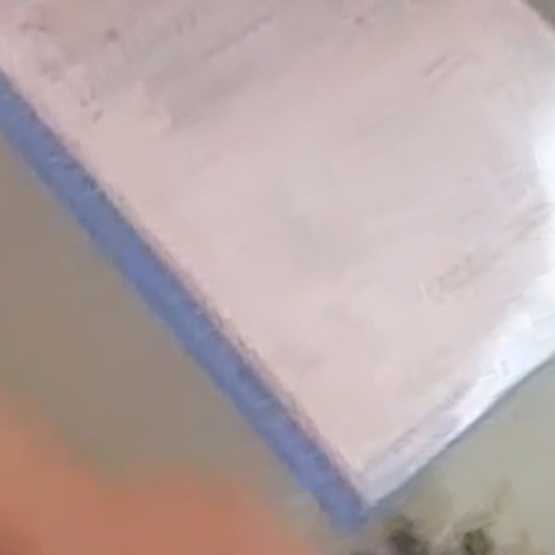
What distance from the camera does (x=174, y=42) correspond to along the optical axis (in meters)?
0.580

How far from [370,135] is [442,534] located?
179mm

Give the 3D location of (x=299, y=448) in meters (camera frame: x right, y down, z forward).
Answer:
(0.009, 0.072, 0.532)

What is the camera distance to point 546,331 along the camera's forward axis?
0.554m

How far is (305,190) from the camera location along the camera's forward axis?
1.856 ft

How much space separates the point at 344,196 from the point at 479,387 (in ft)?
0.337

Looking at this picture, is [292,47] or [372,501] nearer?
[372,501]

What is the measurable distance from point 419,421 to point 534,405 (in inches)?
2.03

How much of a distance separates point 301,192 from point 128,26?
11.3cm

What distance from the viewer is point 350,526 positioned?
52.2cm

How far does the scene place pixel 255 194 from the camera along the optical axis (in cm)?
56.4

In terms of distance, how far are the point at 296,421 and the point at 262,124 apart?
0.138m

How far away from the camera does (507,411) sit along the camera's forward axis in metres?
0.548

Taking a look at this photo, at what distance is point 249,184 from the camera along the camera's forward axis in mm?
566

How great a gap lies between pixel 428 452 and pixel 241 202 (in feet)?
0.447

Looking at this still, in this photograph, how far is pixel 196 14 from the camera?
0.584 metres

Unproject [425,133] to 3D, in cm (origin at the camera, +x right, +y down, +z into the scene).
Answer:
(6.7, -6.5, 57.8)

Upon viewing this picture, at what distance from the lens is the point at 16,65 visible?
1.852 ft

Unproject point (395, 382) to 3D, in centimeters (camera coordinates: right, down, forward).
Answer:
(5.0, 4.5, 54.3)
